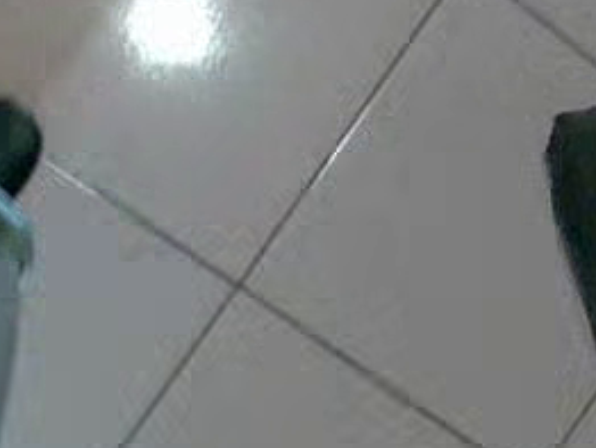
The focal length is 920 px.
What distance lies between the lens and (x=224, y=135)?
0.651 metres

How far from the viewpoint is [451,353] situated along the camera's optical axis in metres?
0.729

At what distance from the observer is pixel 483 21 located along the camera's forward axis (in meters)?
0.693

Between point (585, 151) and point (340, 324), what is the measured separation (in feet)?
1.991

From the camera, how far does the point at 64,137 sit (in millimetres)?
622

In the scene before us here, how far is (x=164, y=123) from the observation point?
0.641m

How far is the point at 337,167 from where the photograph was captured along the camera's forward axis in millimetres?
678

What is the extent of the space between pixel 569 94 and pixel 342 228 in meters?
0.206

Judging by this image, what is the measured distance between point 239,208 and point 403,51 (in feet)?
0.548

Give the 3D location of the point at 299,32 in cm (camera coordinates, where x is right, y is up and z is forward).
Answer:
(0.1, 13.7, 65.5)

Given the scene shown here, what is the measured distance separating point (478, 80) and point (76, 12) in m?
0.303

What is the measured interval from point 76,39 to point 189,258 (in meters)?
0.173

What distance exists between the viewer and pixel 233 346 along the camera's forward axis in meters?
0.679

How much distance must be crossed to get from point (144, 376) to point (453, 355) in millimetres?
234

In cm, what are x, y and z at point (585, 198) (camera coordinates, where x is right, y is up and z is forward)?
(2.9, 0.3, 9.7)

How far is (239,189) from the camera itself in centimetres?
66.2

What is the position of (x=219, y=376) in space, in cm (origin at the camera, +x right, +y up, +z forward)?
(-5.8, -10.8, 68.1)

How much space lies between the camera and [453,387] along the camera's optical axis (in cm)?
73.3
